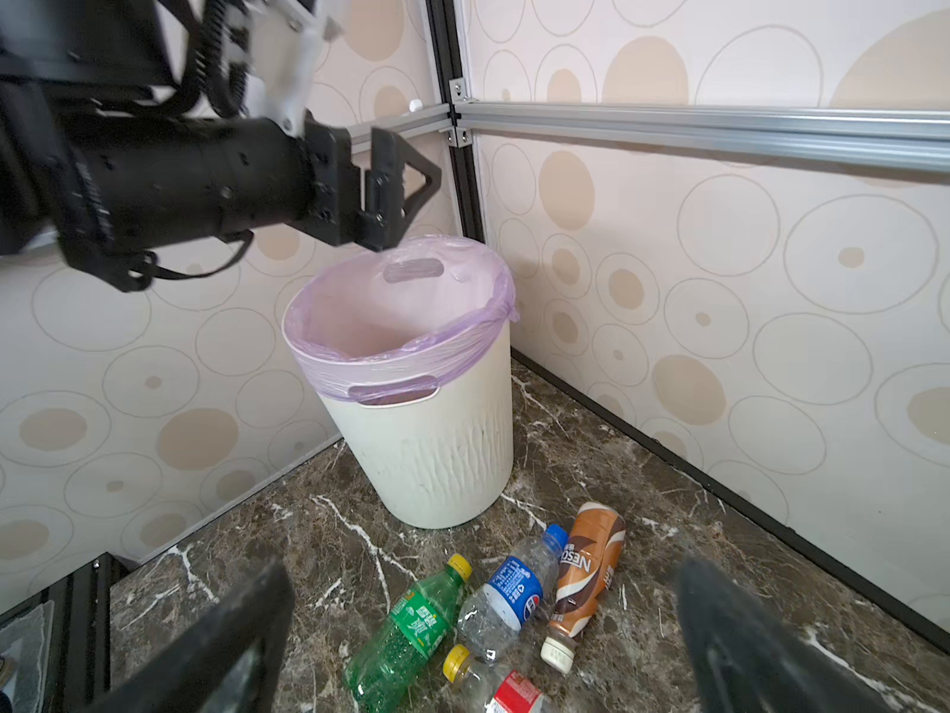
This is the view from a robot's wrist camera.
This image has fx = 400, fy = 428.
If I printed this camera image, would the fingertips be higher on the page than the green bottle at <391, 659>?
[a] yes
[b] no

a

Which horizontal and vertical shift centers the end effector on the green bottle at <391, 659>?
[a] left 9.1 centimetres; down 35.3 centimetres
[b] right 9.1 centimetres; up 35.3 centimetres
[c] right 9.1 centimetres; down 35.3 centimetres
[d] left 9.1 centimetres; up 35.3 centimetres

a

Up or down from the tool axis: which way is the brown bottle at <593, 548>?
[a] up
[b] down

b

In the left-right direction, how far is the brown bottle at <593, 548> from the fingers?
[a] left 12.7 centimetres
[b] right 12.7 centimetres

b

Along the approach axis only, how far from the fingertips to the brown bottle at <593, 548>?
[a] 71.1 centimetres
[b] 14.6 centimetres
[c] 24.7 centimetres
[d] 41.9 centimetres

c

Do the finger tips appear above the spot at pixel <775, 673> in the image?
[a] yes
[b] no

a

